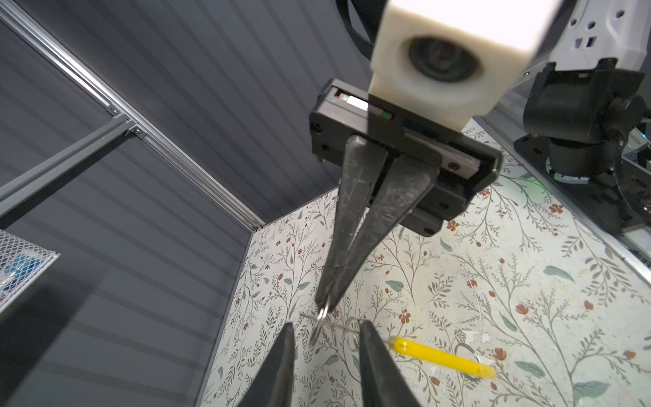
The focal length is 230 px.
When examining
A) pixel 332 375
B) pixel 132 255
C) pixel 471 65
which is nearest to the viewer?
pixel 471 65

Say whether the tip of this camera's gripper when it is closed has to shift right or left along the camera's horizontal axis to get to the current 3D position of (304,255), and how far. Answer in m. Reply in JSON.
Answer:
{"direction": "left", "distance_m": 0.052}

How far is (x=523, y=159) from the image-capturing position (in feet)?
1.263

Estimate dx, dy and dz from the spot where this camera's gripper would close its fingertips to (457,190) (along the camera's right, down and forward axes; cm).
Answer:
(7.6, -5.8, 3.6)

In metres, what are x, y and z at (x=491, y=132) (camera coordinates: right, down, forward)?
(0.334, -0.134, 0.460)

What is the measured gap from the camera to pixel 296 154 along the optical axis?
677 millimetres

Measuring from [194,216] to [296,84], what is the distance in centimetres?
45.8

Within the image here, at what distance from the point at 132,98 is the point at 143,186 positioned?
0.216 meters

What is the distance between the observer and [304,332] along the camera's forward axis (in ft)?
1.414

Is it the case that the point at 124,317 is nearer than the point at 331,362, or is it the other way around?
the point at 331,362

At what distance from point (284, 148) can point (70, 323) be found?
0.544 metres

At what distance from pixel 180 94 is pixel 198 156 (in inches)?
6.74

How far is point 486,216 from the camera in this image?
1.196 ft

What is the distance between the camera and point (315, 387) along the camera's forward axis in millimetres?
358

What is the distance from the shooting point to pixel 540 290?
0.274 meters

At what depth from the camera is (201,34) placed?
49.4 centimetres

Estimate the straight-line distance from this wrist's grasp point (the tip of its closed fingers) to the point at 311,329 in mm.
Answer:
374

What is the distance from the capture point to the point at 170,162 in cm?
67.2

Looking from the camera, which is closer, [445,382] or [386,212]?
[386,212]

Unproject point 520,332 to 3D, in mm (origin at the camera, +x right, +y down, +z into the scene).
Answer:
(224, 138, 262)

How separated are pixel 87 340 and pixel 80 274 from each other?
0.365 ft

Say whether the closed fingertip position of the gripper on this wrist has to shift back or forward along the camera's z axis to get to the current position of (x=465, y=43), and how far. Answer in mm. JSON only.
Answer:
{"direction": "back", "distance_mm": 44}

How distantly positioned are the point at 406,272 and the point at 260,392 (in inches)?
14.37

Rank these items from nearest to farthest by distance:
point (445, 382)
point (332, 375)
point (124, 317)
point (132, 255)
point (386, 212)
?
1. point (386, 212)
2. point (445, 382)
3. point (332, 375)
4. point (124, 317)
5. point (132, 255)

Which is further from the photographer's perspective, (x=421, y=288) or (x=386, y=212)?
(x=421, y=288)

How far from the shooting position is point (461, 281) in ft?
1.080

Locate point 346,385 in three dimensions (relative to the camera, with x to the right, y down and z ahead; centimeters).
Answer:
(3.0, 24.9, 33.5)
